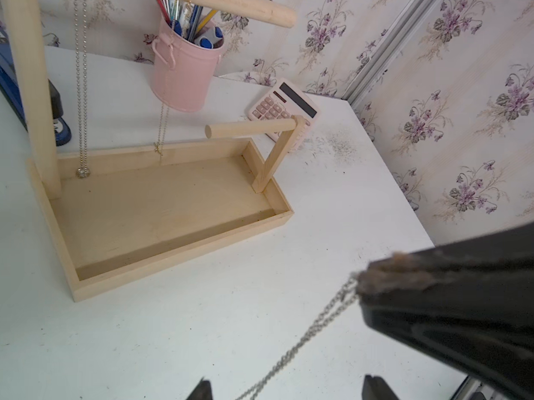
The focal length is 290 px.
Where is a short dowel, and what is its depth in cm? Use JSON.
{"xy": [219, 133], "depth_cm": 31.2}
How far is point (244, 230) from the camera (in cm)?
40.7
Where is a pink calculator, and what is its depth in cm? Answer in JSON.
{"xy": [285, 101], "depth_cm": 63.3}
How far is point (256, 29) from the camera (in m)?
0.590
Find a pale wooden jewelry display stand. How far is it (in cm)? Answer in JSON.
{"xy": [159, 206], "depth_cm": 39.3}
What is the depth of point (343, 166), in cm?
67.9
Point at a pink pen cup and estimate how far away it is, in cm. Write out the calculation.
Location: (185, 65)
Opposite edges: (166, 104), (189, 42)
Span in pixels = √((189 - 166)² + (104 - 42)²) = 66 px
True span ≈ 10.7 cm
Depth = focal length · true span / span in pixels = 290 · 10.7 / 66 = 47.0 cm
